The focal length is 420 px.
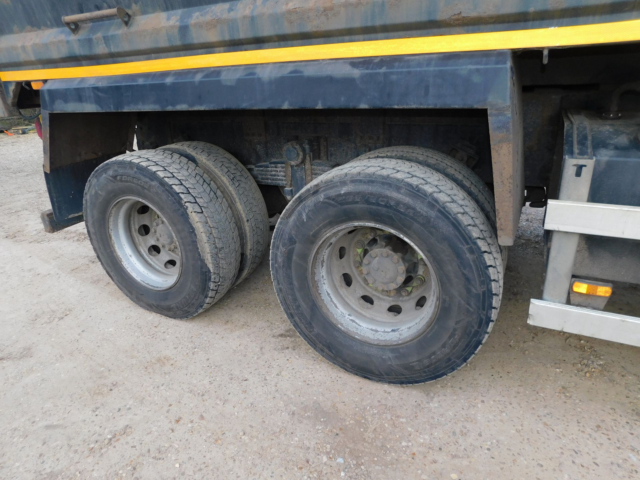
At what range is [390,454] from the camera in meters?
2.04

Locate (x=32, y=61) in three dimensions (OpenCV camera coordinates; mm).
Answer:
(-1892, -1178, 2785)

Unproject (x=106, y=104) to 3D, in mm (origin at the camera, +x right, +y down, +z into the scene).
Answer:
(-1282, -814, 2539)

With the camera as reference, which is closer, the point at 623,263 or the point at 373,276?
the point at 623,263

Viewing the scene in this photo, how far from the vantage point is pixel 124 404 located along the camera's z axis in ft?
7.90

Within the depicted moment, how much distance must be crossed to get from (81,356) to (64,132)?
160 centimetres

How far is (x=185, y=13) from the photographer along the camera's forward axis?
2.21m

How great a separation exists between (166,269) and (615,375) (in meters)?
3.05

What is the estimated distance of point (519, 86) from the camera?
2012 mm

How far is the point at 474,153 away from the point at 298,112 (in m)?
1.10

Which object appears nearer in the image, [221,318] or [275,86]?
[275,86]

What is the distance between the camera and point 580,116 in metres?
2.08

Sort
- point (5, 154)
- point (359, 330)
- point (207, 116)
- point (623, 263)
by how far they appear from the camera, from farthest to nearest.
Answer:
point (5, 154) > point (207, 116) > point (359, 330) > point (623, 263)

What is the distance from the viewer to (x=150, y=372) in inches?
104

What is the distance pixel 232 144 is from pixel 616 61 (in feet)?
7.72

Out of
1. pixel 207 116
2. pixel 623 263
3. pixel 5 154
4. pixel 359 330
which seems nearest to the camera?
pixel 623 263

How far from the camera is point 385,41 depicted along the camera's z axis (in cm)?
185

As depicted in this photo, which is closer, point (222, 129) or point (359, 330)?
point (359, 330)

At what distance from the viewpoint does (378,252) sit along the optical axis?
239 cm

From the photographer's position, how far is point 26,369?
2.73 m

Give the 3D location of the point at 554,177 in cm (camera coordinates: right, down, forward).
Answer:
(137, -37, 248)

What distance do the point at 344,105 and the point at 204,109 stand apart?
86 centimetres

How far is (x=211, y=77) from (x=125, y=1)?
723 mm
